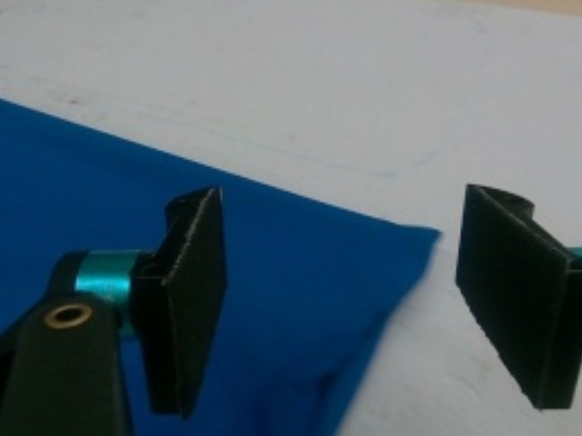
Q: Please report the distance between the lens and the spot at (398,295). Round it. Spell it out.
A: Nineteen centimetres.
Q: Who's closer to the camera, the spot at (529,19) or the spot at (315,295)?
A: The spot at (315,295).
Q: farther from camera: the spot at (5,126) or the spot at (86,39)?
A: The spot at (86,39).
Q: Say the depth of the spot at (542,140). Round it. Spell it out.
A: Twenty-five centimetres.
Q: Is the gap between the camera and the spot at (486,106) smaller than 37 centimetres? (yes/no)
A: Yes.
Q: How far apart are the spot at (86,39) and the spot at (5,126) in real space, point to point? Round it. Spell it out.
A: Twelve centimetres.
Q: Kindly provide the distance between the spot at (315,295) and the spot at (542,140). Round it. Spell it out.
A: Fifteen centimetres.
